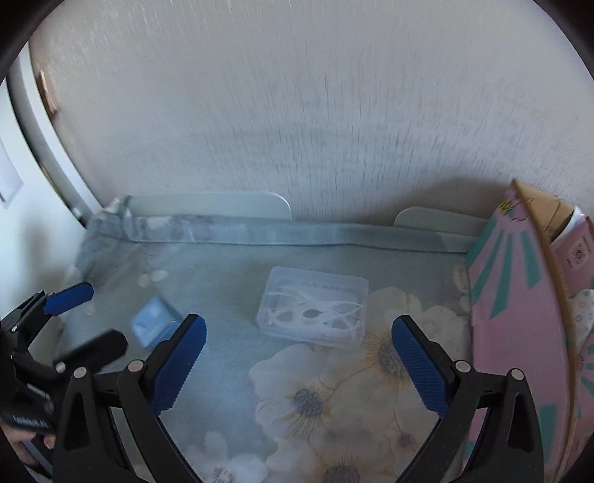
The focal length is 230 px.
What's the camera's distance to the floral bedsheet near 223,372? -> Estimated at 6.3 in.
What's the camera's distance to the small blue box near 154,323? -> Estimated at 5.9 in.
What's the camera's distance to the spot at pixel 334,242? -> Estimated at 8.7 in.
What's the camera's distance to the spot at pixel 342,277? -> Estimated at 7.8 in.
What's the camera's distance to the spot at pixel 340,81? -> Estimated at 4.6 in.
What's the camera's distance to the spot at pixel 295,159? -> Estimated at 7.1 in.
